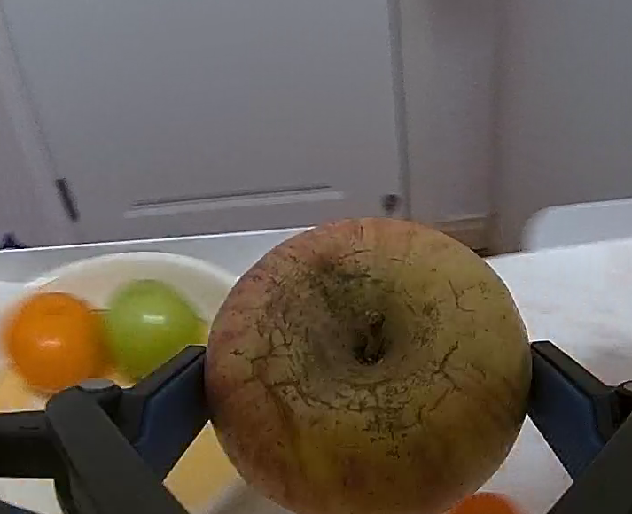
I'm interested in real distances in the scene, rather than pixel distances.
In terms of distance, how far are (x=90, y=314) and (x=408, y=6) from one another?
99.0 cm

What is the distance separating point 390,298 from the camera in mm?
130

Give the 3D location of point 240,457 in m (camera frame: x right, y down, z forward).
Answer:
(-0.016, 0.041, 0.129)

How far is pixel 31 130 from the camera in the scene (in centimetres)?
132.4

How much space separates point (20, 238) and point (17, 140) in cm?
21.3

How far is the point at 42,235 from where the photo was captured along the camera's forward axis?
1446 mm

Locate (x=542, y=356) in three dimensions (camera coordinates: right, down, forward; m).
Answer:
(0.046, 0.021, 0.129)

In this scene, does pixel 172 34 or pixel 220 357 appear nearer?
pixel 220 357

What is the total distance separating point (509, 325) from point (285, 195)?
4.353 feet

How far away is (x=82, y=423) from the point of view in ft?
0.299

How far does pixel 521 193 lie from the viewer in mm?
1166

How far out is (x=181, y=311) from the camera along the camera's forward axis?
33.2cm

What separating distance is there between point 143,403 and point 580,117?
782 millimetres

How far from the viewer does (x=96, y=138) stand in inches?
53.02

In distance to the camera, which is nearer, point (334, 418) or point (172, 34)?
point (334, 418)

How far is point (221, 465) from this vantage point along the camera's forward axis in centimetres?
30.4

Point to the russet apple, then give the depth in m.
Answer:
[368, 373], 0.124 m

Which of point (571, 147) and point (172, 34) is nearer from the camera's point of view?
point (571, 147)
